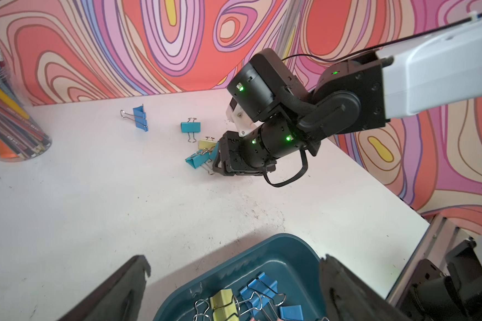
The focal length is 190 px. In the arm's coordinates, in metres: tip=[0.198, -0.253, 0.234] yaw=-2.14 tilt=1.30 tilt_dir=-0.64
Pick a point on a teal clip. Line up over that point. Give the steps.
Teal clip: pixel (191, 126)
Going straight down, the gripper lands: below the picture
Error right in the picture ≈ -0.066 m
Error up in the picture ≈ 0.390 m
Picture right, in the arm's axes = (cos(yaw), sin(yaw)) = (cos(-2.14), sin(-2.14)) = (-0.539, -0.842)
Picture up, in the arm's axes = (-sin(yaw), cos(yaw)) = (0.842, -0.539)
Move = error right * picture right + error up * picture up = -0.066 * (-0.539, -0.842) + 0.390 * (0.842, -0.539) = (0.364, -0.155) m
Goal = tip + move = (0.198, -0.253) + (0.364, -0.155) = (0.562, -0.408) m
Length of the move = sqrt(0.364^2 + (-0.155)^2) = 0.396 m
Lined up to begin with (within 0.02 m)? 0.396 >= 0.02, so no
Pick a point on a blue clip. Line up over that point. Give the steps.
Blue clip: pixel (140, 117)
Going straight down, the gripper lands: below the picture
Error right in the picture ≈ -0.186 m
Error up in the picture ≈ 0.363 m
Picture right, in the arm's axes = (cos(yaw), sin(yaw)) = (cos(-2.14), sin(-2.14)) = (-0.539, -0.842)
Picture up, in the arm's axes = (-sin(yaw), cos(yaw)) = (0.842, -0.539)
Move = error right * picture right + error up * picture up = -0.186 * (-0.539, -0.842) + 0.363 * (0.842, -0.539) = (0.406, -0.039) m
Goal = tip + move = (0.198, -0.253) + (0.406, -0.039) = (0.604, -0.292) m
Length of the move = sqrt(0.406^2 + (-0.039)^2) = 0.408 m
Lined up to begin with (within 0.02 m)? 0.408 >= 0.02, so no
